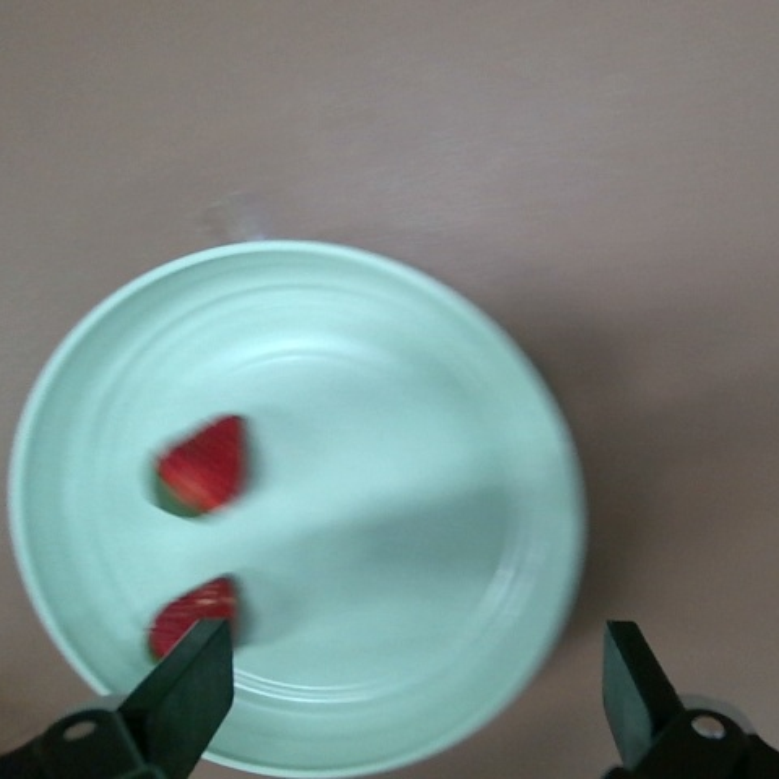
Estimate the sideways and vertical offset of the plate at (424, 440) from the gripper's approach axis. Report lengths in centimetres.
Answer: left by 0.3 cm; up by 4.0 cm
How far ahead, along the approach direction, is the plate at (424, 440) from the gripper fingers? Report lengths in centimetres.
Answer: 7.0 cm
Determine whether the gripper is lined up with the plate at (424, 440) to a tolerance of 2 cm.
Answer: no
